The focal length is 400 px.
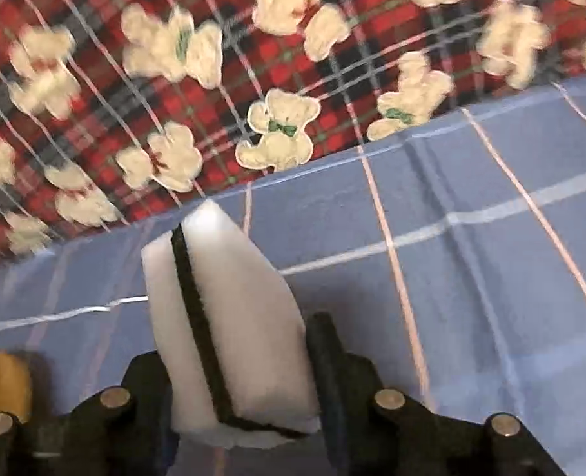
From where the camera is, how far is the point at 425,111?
0.288 meters

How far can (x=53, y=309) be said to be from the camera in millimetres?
280

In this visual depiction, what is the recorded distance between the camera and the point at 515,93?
0.269 meters

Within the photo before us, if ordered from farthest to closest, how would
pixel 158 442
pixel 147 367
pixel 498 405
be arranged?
pixel 498 405 → pixel 147 367 → pixel 158 442

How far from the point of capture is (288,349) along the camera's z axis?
98 millimetres

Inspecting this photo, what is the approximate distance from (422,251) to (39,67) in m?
0.288

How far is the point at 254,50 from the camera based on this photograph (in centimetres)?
25.3

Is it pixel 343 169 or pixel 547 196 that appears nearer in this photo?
pixel 547 196

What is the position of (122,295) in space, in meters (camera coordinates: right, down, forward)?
(-0.120, 0.042, 0.261)

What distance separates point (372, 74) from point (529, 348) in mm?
211

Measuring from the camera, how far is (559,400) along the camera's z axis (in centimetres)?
12.1

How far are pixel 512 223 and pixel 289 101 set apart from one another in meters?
0.177

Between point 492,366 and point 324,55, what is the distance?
0.728 feet

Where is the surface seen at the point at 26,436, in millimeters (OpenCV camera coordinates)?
(-56, 44, 63)

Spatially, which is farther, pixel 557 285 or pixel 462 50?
pixel 462 50

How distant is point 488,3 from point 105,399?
31.3cm

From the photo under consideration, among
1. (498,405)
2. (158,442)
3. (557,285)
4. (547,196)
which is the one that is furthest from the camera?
(547,196)

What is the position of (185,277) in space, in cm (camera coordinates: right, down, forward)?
(-2.7, 1.0, 9.9)

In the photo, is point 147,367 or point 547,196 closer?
point 147,367

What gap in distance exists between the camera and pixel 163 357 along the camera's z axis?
91mm

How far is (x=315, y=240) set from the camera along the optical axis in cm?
24.0

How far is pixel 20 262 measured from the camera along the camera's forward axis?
355 millimetres

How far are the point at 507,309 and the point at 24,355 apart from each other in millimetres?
324
